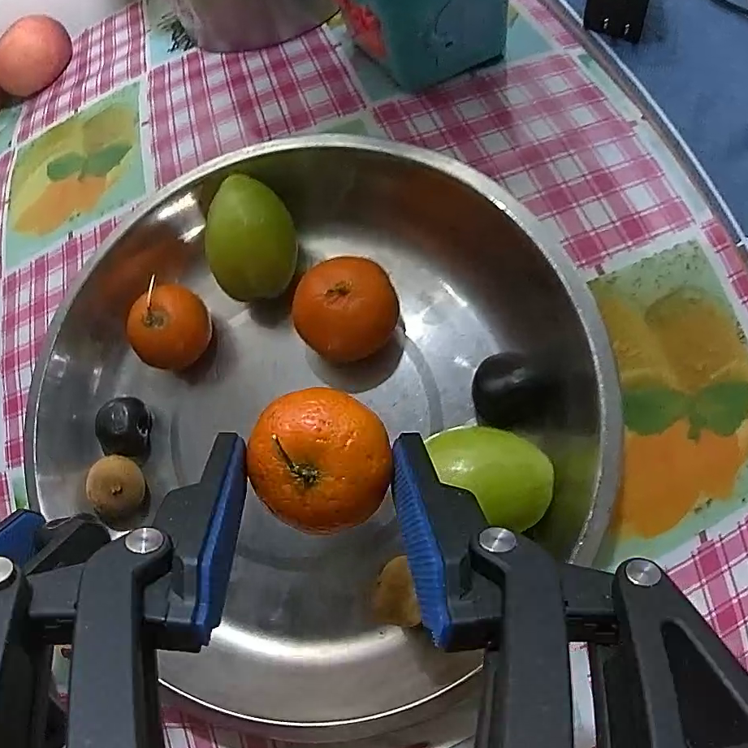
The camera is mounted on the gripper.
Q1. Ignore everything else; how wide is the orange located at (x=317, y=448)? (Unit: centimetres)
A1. I'd estimate 3.5 cm.

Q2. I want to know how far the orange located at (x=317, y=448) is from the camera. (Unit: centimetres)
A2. It's roughly 11.2 cm from the lens.

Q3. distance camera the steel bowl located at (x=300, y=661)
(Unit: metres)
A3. Approximately 0.157 m.

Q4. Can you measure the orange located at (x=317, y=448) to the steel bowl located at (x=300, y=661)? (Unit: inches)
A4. Close to 4.3 in.

